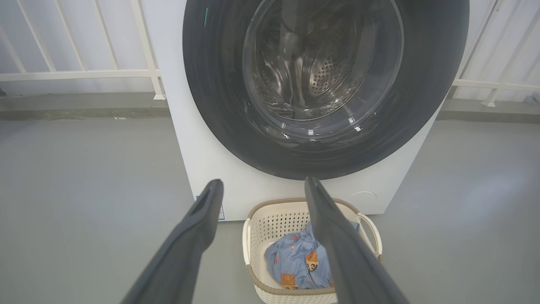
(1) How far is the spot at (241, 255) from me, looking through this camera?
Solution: I'd say 54.5cm.
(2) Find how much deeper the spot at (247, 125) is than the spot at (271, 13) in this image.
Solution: Looks like 8.2cm.
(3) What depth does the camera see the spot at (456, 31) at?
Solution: Roughly 31.1cm from the viewpoint.
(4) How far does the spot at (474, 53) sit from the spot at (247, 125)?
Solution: 163.8cm or so.
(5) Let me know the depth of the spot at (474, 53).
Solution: I'd say 122.9cm.
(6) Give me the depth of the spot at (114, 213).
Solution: Close to 63.4cm.
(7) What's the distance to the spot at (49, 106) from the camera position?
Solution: It's about 106.4cm away.
